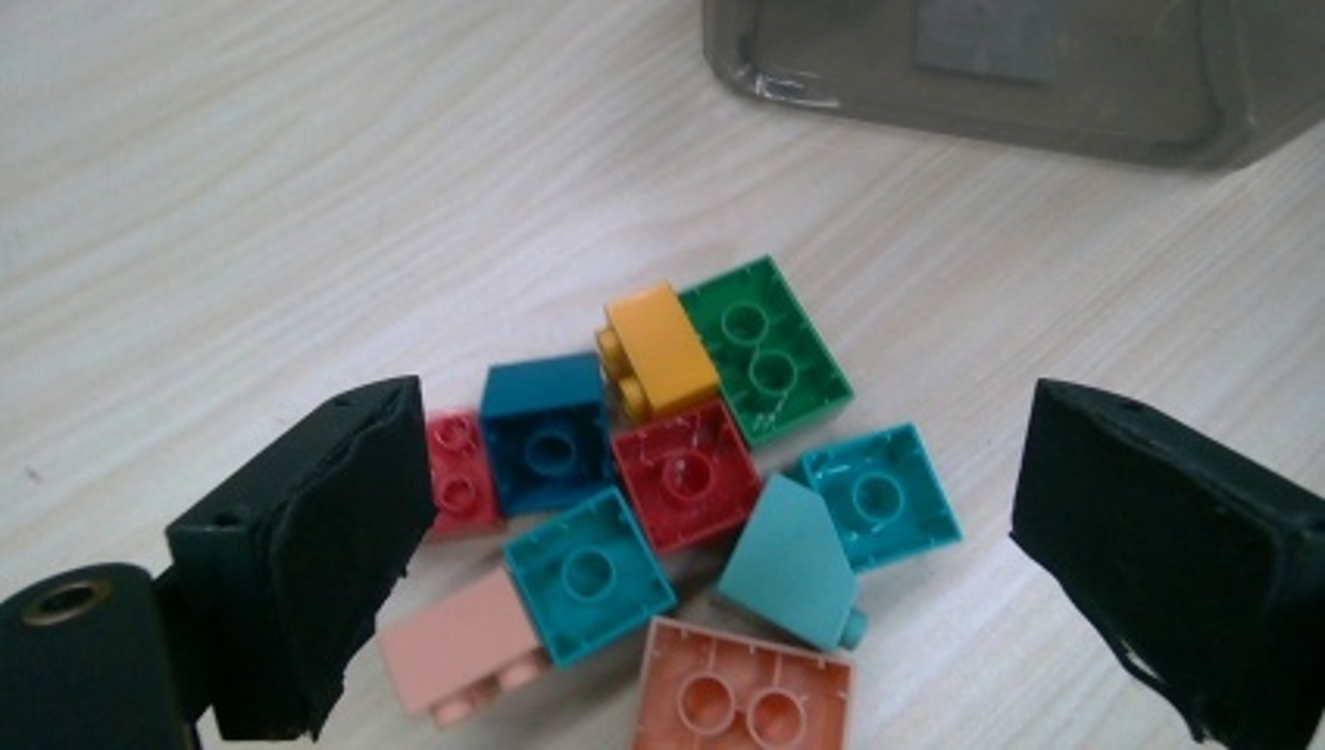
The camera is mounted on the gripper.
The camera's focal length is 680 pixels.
Which way do you tap the dark blue brick near 545,429, left or right in this view, to open the gap between it and the green brick near 764,348?
left
Sorting by position in the frame with the highest in the image listed first, which of the yellow brick near 660,348 or the red brick near 685,473 comes first?
the yellow brick
